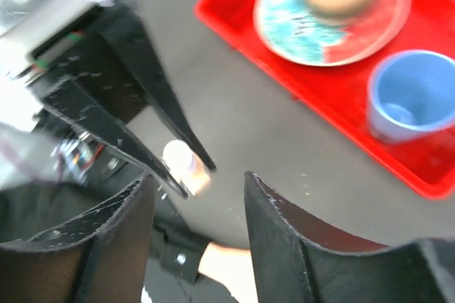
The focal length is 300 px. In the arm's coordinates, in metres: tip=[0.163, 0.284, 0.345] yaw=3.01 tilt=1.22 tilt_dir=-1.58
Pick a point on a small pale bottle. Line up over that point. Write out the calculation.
Small pale bottle: at (187, 168)
Spot straight below the gripper: (273, 217)
Offset right in the picture ~ -0.021 m
Offset up in the picture ~ 0.013 m
Picture right, in the arm's axes = (cos(yaw), sin(yaw)) = (cos(3.01), sin(3.01)) = (-0.991, 0.131)
Picture up, in the arm's axes = (-sin(yaw), cos(yaw)) = (-0.131, -0.991)
Move = offset right * picture right + offset up * picture up = -0.021 * (-0.991, 0.131) + 0.013 * (-0.131, -0.991) = (0.019, -0.016) m
Target = tip + move = (0.163, 0.284) + (0.019, -0.016) = (0.182, 0.268) m
Length of the move = sqrt(0.019**2 + (-0.016)**2) = 0.025 m
Lined up before the move (within 0.02 m)? 0.025 >= 0.02, so no
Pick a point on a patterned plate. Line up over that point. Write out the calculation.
Patterned plate: at (285, 23)
Spot straight below the gripper: (273, 217)
Offset right in the picture ~ 0.046 m
Offset up in the picture ~ 0.311 m
Picture right, in the arm's axes = (cos(yaw), sin(yaw)) = (cos(3.01), sin(3.01)) = (-0.991, 0.131)
Picture up, in the arm's axes = (-sin(yaw), cos(yaw)) = (-0.131, -0.991)
Move = offset right * picture right + offset up * picture up = 0.046 * (-0.991, 0.131) + 0.311 * (-0.131, -0.991) = (-0.086, -0.302) m
Target = tip + move = (0.163, 0.284) + (-0.086, -0.302) = (0.077, -0.018) m
Length of the move = sqrt((-0.086)**2 + (-0.302)**2) = 0.314 m
Lined up before the move (within 0.02 m)? 0.314 >= 0.02, so no
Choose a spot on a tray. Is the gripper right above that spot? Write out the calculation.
Tray: at (333, 90)
Spot straight below the gripper: (273, 217)
Offset right in the picture ~ 0.106 m
Offset up in the picture ~ 0.187 m
Picture right, in the arm's axes = (cos(yaw), sin(yaw)) = (cos(3.01), sin(3.01)) = (-0.991, 0.131)
Picture up, in the arm's axes = (-sin(yaw), cos(yaw)) = (-0.131, -0.991)
Move = offset right * picture right + offset up * picture up = 0.106 * (-0.991, 0.131) + 0.187 * (-0.131, -0.991) = (-0.130, -0.171) m
Target = tip + move = (0.163, 0.284) + (-0.130, -0.171) = (0.033, 0.113) m
Length of the move = sqrt((-0.130)**2 + (-0.171)**2) = 0.215 m
Lined up (within 0.02 m)? 0.215 >= 0.02, so no
